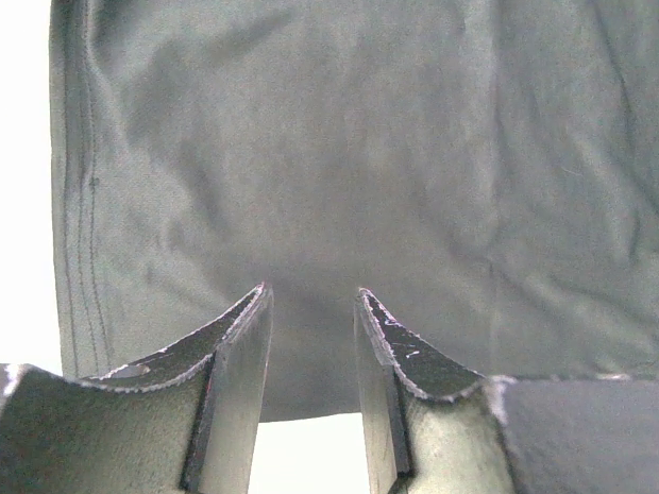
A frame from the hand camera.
<question>what depth is pixel (452, 122) at
(in inches) No need to be exact. Tell me briefly.</question>
<answer>About 11 inches from the camera.</answer>
<question>I need to know: is pixel (570, 113) over 7.3 inches from the camera? Write 1 for yes and 0 for no.</question>
<answer>1</answer>
<question>How far is pixel (461, 167) from me, looking through this camera? (in inches) No need to be exact. Tell me briefly.</question>
<answer>11 inches or so.</answer>
<question>Need the camera-distance difference: pixel (416, 261) minus pixel (146, 81). (in inches) No need to be exact. Tell me briefly.</question>
<answer>By about 2 inches.</answer>
<question>Pick the farther one: pixel (581, 166) or pixel (344, 325). Tell me briefly.</question>
<answer>Pixel (581, 166) is farther.</answer>
